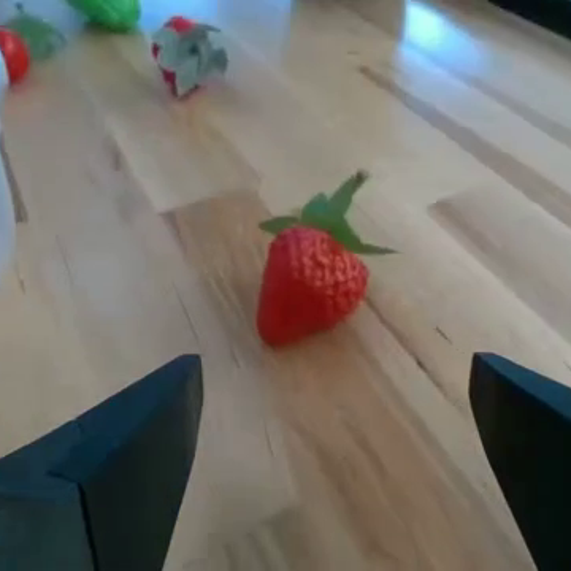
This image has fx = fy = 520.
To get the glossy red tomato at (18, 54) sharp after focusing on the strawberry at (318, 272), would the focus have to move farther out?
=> Yes.
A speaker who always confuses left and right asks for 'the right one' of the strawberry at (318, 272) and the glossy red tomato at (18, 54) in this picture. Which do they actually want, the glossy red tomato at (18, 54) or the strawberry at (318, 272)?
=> The glossy red tomato.
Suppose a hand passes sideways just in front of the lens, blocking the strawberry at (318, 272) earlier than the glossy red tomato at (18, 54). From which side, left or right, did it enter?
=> Right.
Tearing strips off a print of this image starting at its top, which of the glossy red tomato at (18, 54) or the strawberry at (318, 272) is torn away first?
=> The glossy red tomato.
